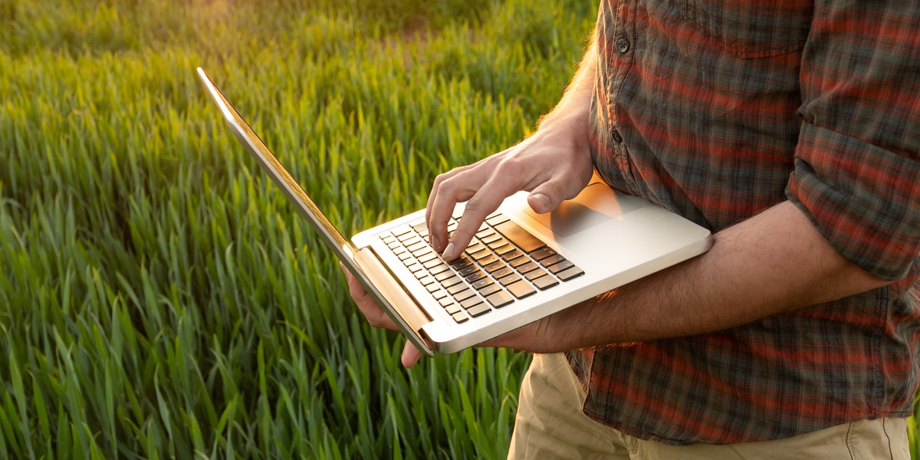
The distance from the camera to the laptop at 496,256 is 30in.
Relative to the camera, the laptop hinge sits at a depth of 29in.
In camera coordinates, the laptop trackpad has a depth of 31in.
In camera coordinates, the laptop keyboard has a depth of 29in.
The z-distance from the camera to the point at 872,72 is 22in.
The distance between the lens and the point at 817,116 is 23in.
Between the laptop trackpad at 586,210 and the laptop keyboard at 481,266, the distance is 4in.
